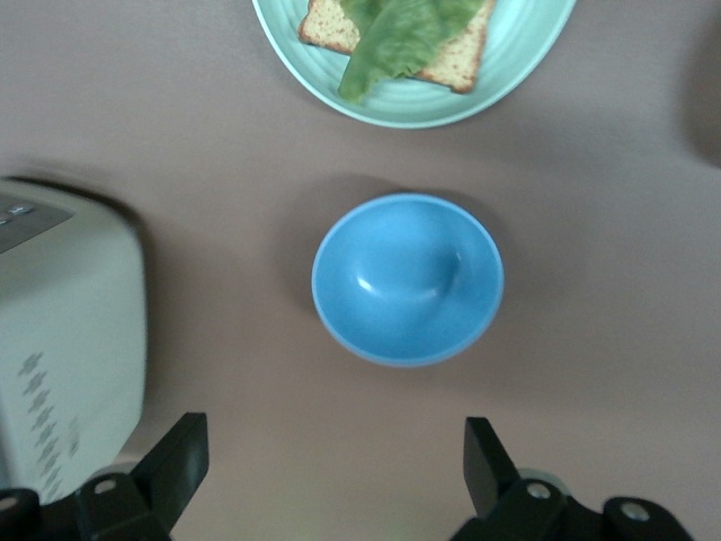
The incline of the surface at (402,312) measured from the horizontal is 35 degrees.
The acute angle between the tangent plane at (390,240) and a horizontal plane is 11 degrees.
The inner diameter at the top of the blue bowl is 0.125 meters.
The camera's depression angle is 65 degrees.
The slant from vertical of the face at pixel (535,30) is 47 degrees.
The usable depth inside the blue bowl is 0.051 meters.
